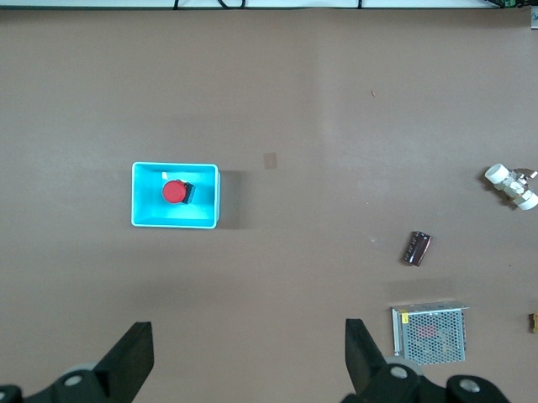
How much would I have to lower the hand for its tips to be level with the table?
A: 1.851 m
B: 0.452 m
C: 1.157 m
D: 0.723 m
B
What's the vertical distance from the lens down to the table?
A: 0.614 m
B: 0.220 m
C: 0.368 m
A
